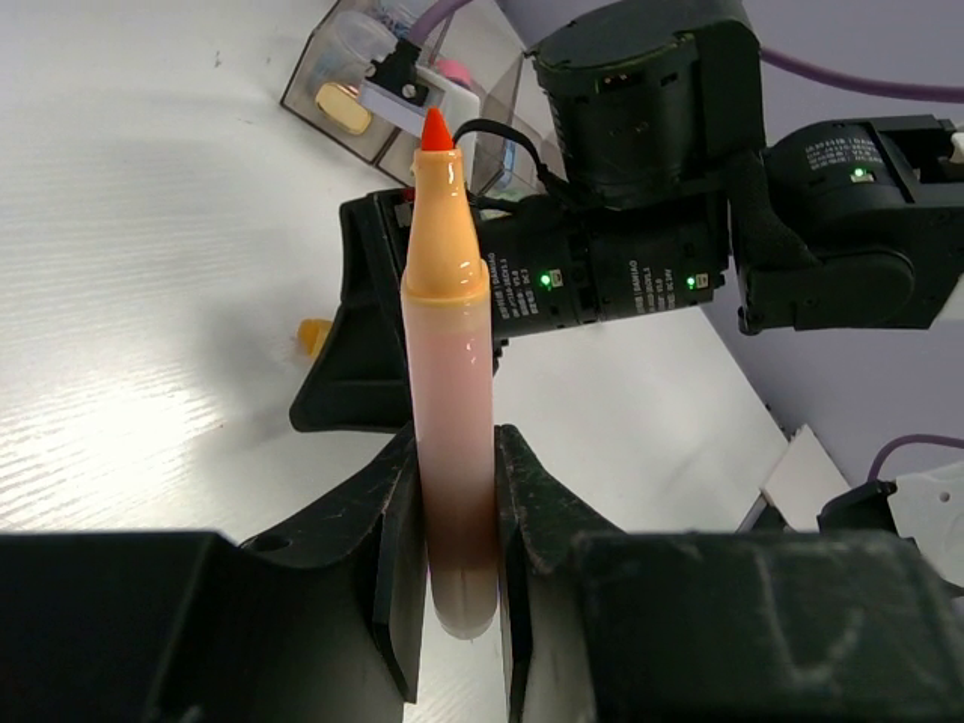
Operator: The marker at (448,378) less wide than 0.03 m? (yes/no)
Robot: yes
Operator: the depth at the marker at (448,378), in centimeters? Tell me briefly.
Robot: The camera is separated from the marker at (448,378) by 9.6 cm.
